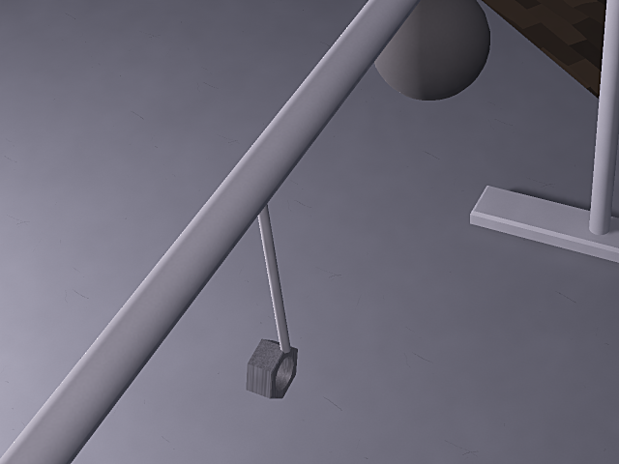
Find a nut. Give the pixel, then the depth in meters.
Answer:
(271, 369), 0.367 meters

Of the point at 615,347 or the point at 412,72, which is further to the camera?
the point at 615,347

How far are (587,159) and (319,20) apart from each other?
264 mm

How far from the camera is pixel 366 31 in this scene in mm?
359

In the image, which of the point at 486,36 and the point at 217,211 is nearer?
the point at 217,211

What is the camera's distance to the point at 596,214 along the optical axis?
2.486ft

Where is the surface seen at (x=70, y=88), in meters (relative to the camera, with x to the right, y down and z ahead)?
(-0.184, -0.110, 0.957)

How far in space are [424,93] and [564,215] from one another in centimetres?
39.9

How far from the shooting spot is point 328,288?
2.540 ft

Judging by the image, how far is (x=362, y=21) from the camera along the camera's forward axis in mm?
362

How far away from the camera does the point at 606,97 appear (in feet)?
2.285

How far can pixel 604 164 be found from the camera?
0.729m

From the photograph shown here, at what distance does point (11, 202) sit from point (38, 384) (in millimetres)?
173

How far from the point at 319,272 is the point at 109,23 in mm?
348

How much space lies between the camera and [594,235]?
768 mm

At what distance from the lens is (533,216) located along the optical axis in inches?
30.96

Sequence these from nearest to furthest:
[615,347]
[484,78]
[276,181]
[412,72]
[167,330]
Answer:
[167,330] → [276,181] → [412,72] → [615,347] → [484,78]

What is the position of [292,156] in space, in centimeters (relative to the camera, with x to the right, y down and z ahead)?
(-0.4, -2.0, 32.7)
